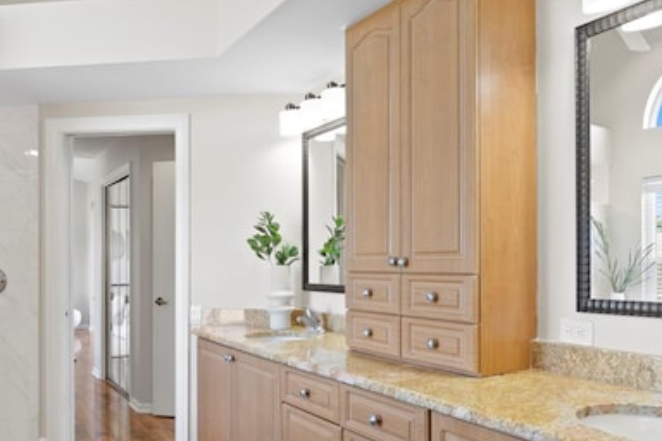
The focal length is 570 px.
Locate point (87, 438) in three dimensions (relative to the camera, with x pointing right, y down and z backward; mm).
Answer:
(-1718, 1561, -4174)

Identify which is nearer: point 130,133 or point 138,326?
point 130,133

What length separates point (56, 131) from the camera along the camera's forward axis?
3916 millimetres

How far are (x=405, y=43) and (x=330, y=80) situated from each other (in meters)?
1.16

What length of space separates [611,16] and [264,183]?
226 cm

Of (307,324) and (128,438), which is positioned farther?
(128,438)

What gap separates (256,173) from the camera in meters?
3.61

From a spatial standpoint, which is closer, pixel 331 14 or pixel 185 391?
pixel 331 14

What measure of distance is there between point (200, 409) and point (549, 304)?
2100mm

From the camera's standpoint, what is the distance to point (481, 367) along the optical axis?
1788 mm

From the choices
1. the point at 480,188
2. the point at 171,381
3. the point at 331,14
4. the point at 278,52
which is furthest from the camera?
the point at 171,381

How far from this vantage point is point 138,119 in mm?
3831

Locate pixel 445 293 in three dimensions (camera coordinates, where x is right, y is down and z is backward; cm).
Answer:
(40, 25, -192)

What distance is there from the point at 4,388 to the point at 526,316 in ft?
11.3

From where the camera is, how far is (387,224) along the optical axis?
2224 mm

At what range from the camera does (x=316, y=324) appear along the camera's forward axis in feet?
10.0

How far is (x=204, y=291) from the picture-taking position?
142 inches

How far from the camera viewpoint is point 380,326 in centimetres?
222

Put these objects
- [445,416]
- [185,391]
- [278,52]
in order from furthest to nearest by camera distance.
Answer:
[185,391], [278,52], [445,416]

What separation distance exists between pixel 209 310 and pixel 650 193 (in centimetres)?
266

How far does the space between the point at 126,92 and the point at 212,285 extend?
1275 mm

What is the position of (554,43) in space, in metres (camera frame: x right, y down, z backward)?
(0.79, -0.62, -1.98)

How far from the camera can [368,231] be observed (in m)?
2.33
